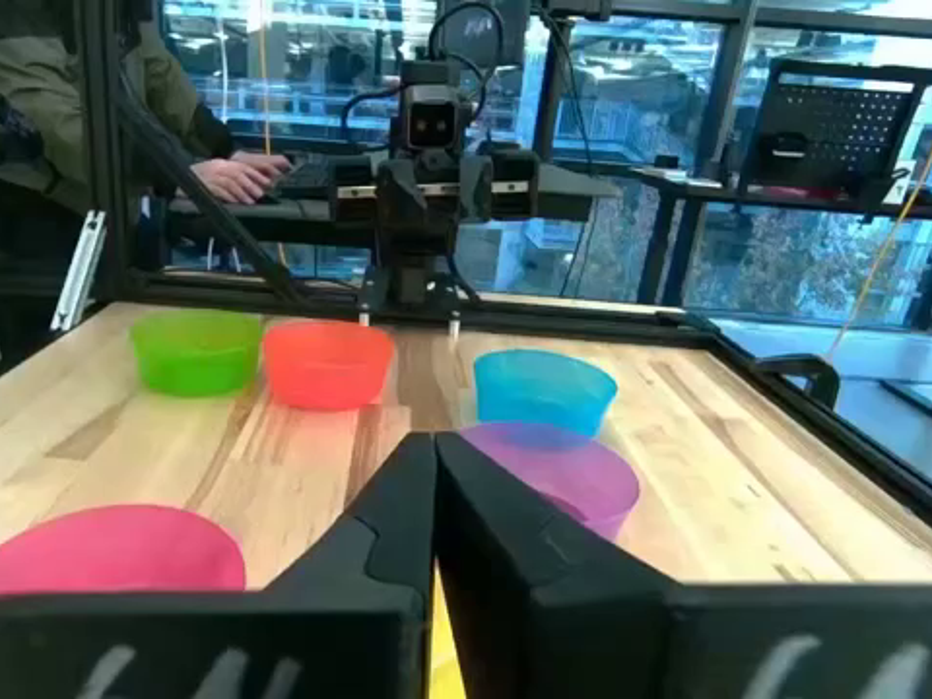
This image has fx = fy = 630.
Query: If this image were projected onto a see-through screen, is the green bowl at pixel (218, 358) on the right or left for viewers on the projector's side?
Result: Left
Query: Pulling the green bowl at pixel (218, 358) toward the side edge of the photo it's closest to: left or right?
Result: Left
